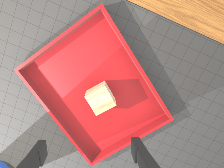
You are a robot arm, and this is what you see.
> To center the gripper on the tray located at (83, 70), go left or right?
left
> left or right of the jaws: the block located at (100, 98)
right
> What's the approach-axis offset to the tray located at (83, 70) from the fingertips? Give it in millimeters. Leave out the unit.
227
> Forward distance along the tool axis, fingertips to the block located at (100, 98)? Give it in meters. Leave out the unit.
0.179
